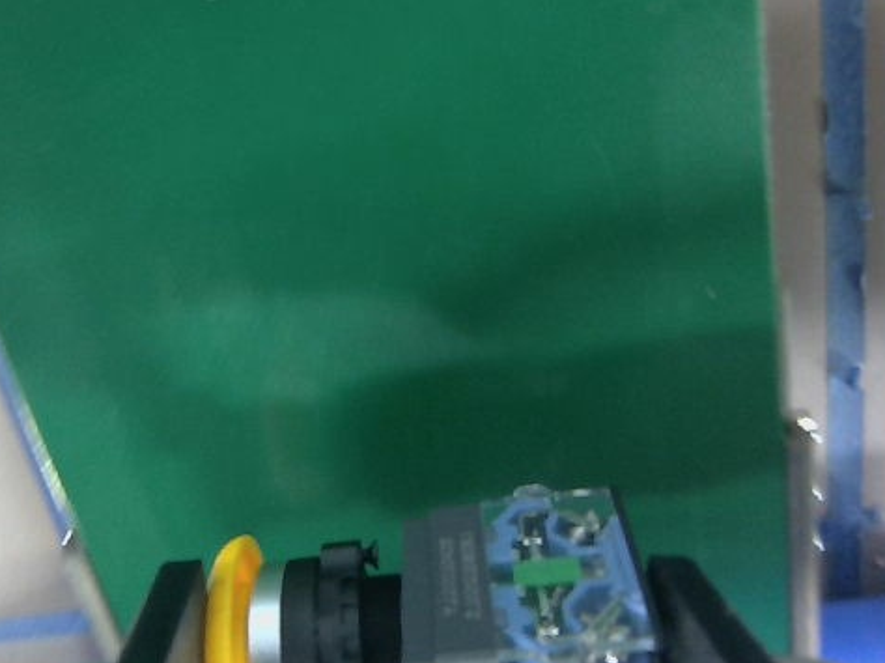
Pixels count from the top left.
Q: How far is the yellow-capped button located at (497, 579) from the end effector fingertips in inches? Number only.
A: 0.9
